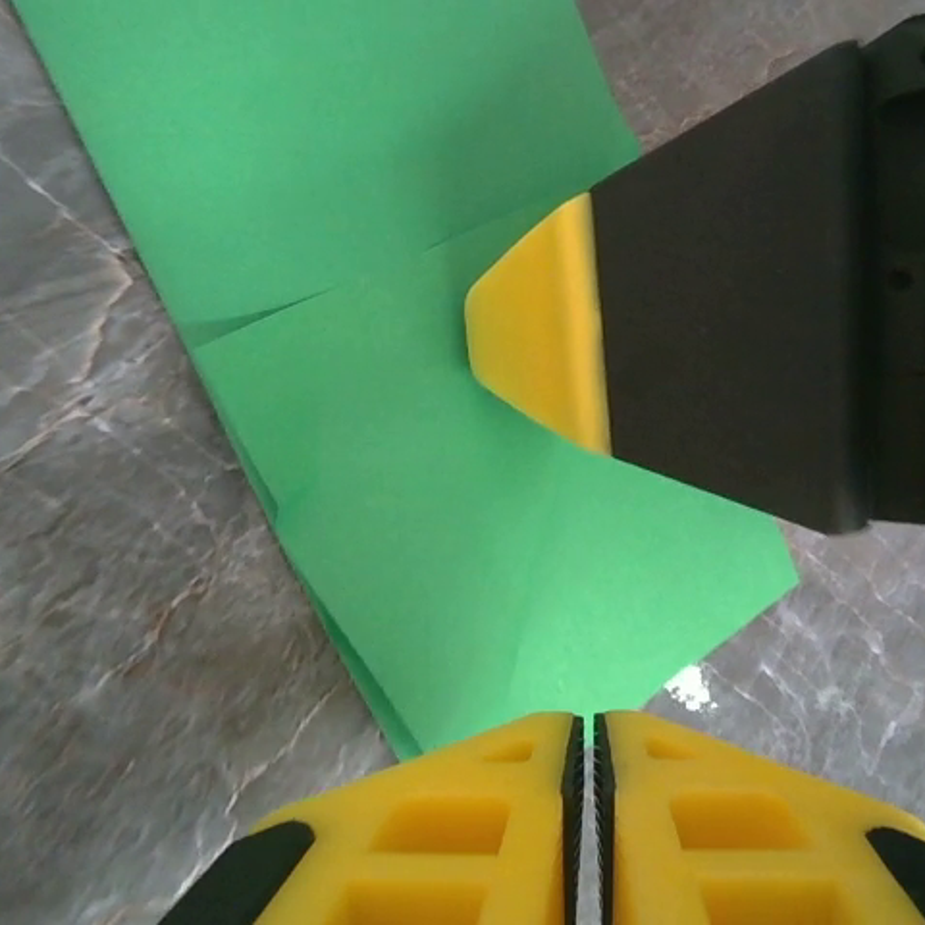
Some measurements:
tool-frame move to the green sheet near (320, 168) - 0.044 metres left, 0.062 metres up, 0.062 metres forward.
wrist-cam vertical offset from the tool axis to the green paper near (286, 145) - 0.065 metres up.
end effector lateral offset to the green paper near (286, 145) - 0.049 metres left.
